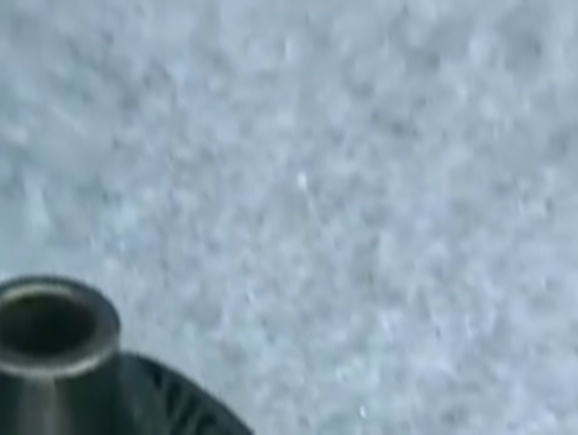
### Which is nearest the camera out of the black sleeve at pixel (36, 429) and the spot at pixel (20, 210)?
black sleeve at pixel (36, 429)

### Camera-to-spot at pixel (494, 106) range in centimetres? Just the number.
18.2

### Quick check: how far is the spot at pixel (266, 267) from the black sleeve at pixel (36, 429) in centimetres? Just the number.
7.8

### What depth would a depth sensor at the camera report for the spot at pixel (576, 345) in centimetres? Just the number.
19.1

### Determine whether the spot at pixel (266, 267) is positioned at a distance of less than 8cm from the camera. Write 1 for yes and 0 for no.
0

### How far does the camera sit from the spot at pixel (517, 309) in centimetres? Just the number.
18.8

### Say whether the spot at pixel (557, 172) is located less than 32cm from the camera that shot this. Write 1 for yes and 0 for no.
1

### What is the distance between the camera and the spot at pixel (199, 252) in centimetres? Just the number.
17.6

